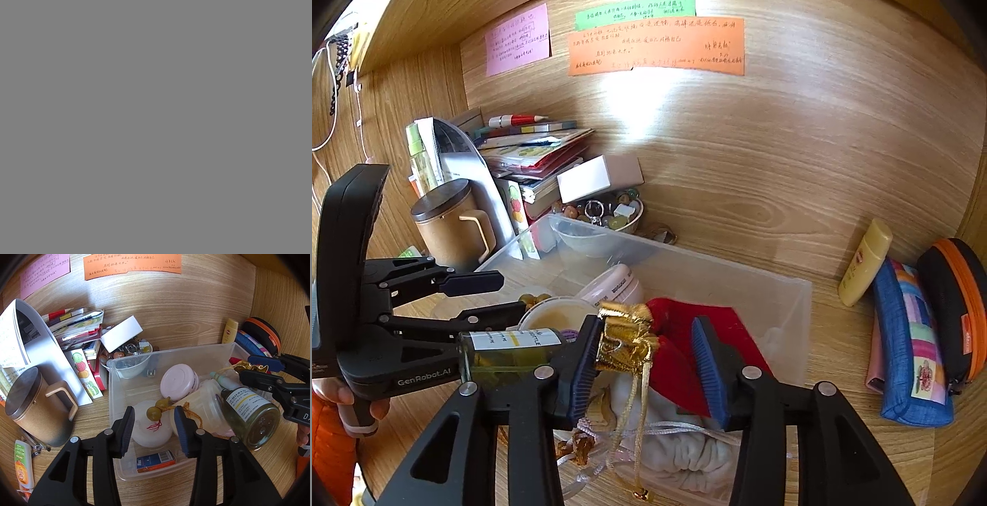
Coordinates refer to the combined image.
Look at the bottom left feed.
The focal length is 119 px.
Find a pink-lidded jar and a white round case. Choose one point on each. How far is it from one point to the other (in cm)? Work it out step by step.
Pink-lidded jar: at (177, 383), depth ≈ 17.2 cm
White round case: at (153, 434), depth ≈ 13.8 cm
Offset in the image plane ≈ 7.3 cm
Depth offset = 17.2 − 13.8 = 3.4 cm
Straight-line distance = √(offset in the image plane² + depth offset²) = √(7.3² + 3.4²) = 8.1 cm
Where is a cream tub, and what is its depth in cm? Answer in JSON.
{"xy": [201, 408], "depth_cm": 11.1}
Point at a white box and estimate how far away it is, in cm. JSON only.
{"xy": [122, 333], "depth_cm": 18.6}
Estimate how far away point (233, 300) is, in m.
0.254
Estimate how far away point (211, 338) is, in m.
0.341
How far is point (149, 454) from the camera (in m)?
0.143
